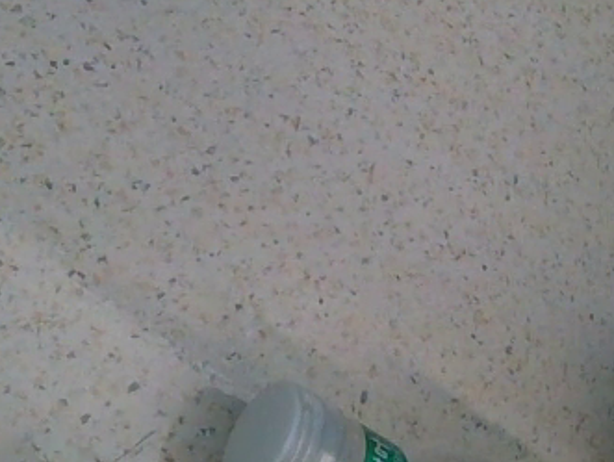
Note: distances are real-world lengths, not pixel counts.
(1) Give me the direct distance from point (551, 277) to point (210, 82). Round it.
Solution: Straight line: 0.19 m.
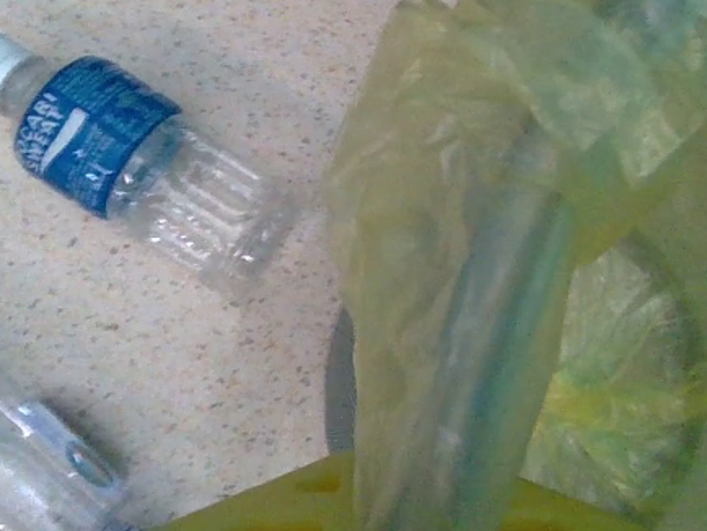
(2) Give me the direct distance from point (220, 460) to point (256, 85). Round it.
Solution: Straight line: 0.20 m.
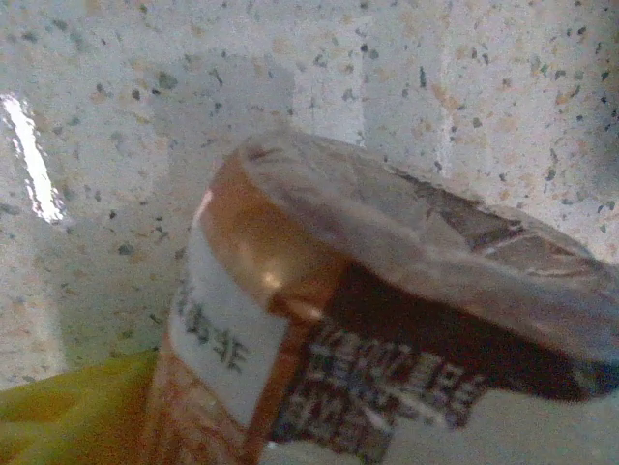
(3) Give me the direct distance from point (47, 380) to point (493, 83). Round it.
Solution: Straight line: 0.12 m.
